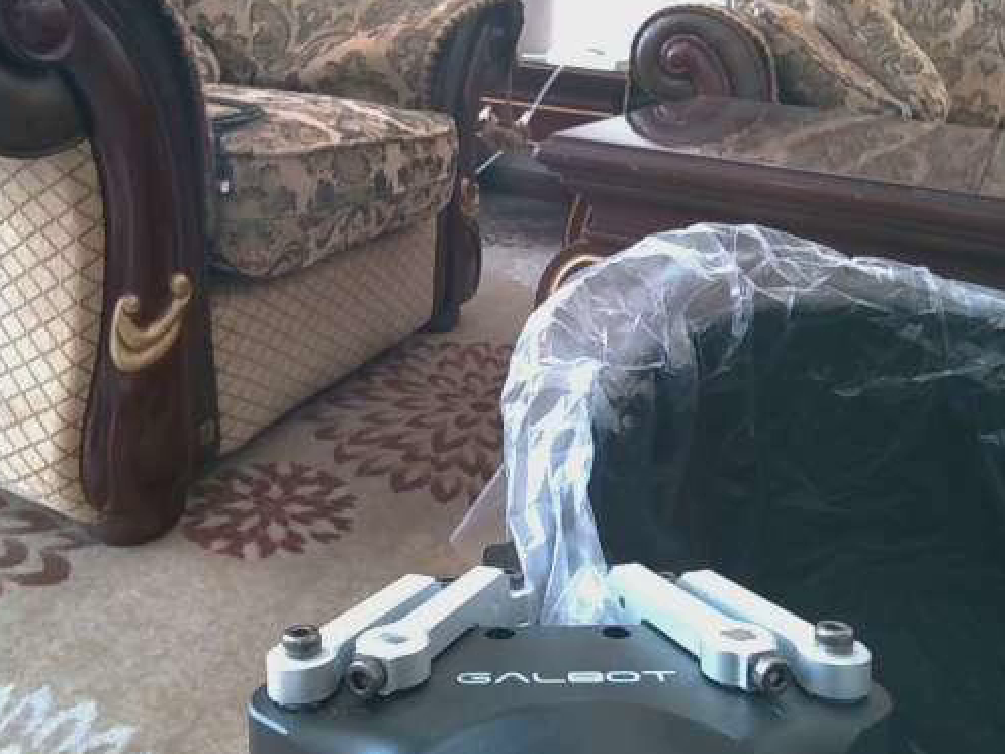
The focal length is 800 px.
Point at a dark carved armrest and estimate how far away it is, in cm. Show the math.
Location: (694, 51)
Opposite edges: (633, 53), (769, 53)
Apparent size = 769 - 633 = 136 px
Actual size: about 29.7 cm
Depth = focal length * actual size / apparent size = 800 * 29.7 / 136 = 174.7 cm
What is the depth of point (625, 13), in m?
2.657
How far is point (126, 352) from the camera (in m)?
0.836
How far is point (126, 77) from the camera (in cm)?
75.7
